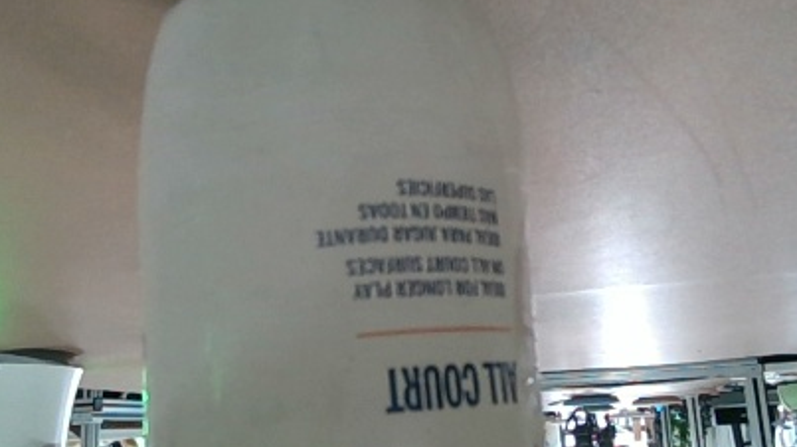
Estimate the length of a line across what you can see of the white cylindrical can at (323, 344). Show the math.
Actual span ≈ 6.0 cm
Edges: (147, 355), (528, 333)
Span in pixels = sqrt((528 - 147)^2 + (355 - 333)^2) = 382 px
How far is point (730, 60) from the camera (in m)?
0.21
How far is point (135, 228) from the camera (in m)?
0.34
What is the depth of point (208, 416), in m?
0.11
